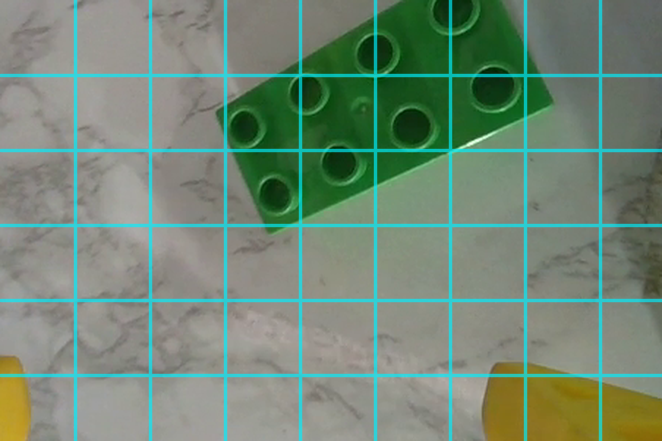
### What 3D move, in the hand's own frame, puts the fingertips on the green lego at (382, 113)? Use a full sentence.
In the tool frame, the green lego at (382, 113) is offset from the fingertips by 0.025 meters right, 0.034 meters up and 0.039 meters forward.

